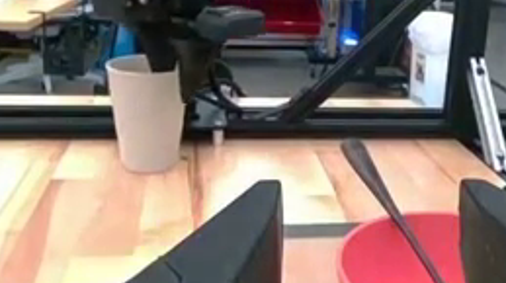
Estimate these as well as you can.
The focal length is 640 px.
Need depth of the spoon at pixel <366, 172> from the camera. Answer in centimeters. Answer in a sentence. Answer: The estimated depth of the spoon at pixel <366, 172> from the camera is 44.2 cm.
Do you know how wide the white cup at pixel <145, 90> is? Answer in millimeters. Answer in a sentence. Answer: The span of the white cup at pixel <145, 90> from edge to edge is 69 mm.
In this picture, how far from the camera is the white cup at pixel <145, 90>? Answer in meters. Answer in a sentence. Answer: Seen from the camera, the white cup at pixel <145, 90> lies at a depth of 0.609 m.
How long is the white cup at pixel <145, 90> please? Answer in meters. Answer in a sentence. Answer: The estimate for the length of the white cup at pixel <145, 90> is 0.120 m.
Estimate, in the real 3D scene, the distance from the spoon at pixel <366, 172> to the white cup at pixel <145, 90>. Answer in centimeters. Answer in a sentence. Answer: Measured in 3D, the distance from the spoon at pixel <366, 172> to the white cup at pixel <145, 90> is 26.7 cm.
